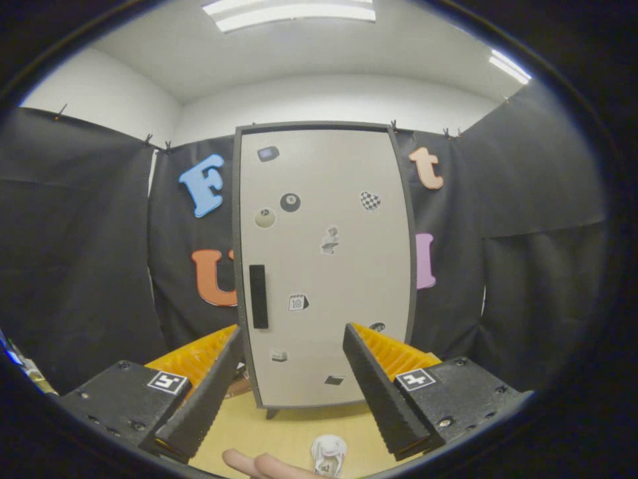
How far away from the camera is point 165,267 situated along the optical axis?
0.925 metres

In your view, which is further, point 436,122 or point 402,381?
point 436,122

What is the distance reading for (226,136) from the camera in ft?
3.348

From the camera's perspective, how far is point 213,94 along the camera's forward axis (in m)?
1.504

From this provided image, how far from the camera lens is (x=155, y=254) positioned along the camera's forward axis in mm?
921

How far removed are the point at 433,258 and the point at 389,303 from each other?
86.6cm

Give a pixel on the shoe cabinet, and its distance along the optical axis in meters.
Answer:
(323,267), 0.422 meters

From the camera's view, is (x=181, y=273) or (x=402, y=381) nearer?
(x=402, y=381)

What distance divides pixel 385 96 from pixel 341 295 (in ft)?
6.131

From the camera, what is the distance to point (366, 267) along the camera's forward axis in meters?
0.430

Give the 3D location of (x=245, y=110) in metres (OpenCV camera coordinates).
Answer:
(-0.563, -1.269, 1.456)

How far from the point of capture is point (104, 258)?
62.6 centimetres

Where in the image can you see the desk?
(280, 433)

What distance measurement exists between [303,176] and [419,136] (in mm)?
1153

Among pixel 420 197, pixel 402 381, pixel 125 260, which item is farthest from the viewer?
pixel 420 197

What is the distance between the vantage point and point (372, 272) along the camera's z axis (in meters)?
0.431

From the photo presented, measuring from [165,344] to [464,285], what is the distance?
67.71 inches

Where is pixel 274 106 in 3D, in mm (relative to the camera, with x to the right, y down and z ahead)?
(-309, -1255, 1447)

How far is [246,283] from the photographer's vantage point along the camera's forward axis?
399 mm
